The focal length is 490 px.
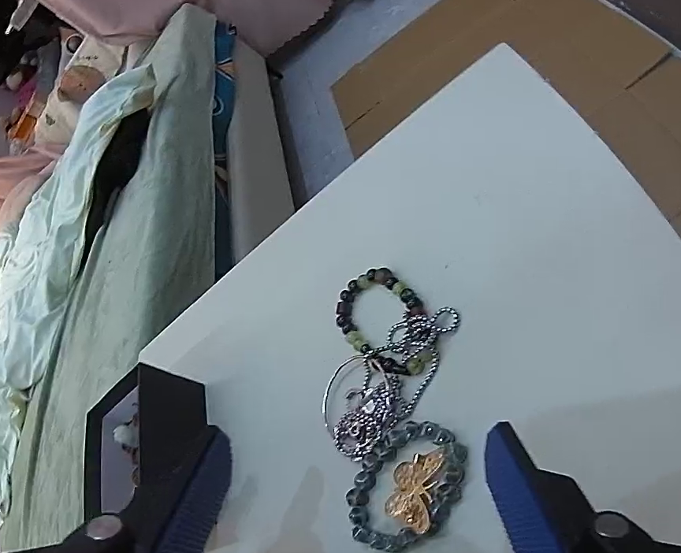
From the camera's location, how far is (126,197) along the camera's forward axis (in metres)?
0.79

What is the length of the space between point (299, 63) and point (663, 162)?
134.8 centimetres

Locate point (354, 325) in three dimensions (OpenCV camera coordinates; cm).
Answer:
(0.8, 2.9, 28.7)

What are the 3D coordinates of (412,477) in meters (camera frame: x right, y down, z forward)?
(0.034, 0.096, 0.216)

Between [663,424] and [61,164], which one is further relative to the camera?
[61,164]

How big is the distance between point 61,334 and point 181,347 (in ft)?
1.62

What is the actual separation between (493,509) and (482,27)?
1134mm

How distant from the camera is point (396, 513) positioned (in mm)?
211

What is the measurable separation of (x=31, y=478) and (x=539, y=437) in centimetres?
80.6

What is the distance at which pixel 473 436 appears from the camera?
20.7 centimetres

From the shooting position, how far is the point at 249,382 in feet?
1.10

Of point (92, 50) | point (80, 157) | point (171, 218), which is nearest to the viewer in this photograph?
point (171, 218)

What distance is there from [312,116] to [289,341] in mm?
1190

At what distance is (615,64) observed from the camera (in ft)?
2.40

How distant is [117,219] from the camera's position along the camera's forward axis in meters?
0.78

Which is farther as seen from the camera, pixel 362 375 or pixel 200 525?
pixel 362 375

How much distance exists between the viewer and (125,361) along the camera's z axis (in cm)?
51.9

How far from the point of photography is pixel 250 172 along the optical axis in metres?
0.97

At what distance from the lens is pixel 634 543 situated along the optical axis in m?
0.06

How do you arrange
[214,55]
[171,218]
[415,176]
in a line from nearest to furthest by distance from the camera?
[415,176] < [171,218] < [214,55]

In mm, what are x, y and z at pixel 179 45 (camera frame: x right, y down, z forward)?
(-427, -616, 1131)

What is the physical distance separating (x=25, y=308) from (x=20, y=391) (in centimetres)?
17.5

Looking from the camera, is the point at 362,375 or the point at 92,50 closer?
the point at 362,375
